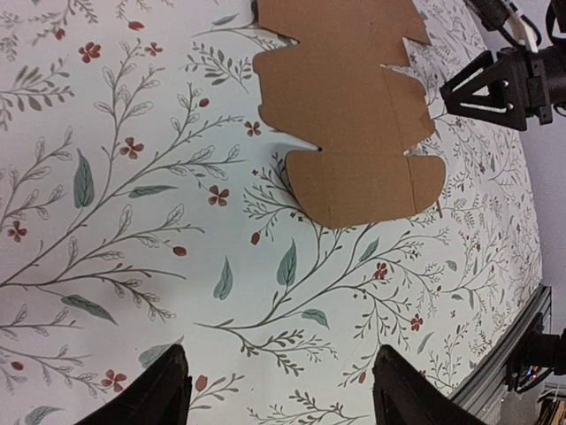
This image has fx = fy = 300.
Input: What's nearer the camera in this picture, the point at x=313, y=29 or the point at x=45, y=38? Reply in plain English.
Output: the point at x=45, y=38
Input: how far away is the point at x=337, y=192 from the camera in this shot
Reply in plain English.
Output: Somewhere near 0.229 metres.
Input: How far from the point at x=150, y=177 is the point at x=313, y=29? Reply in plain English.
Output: About 0.201 metres, straight-line.
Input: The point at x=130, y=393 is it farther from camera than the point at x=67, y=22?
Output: no
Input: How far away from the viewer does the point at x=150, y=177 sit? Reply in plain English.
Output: Approximately 0.169 metres.
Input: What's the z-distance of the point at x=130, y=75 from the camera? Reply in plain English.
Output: The depth is 0.170 metres.
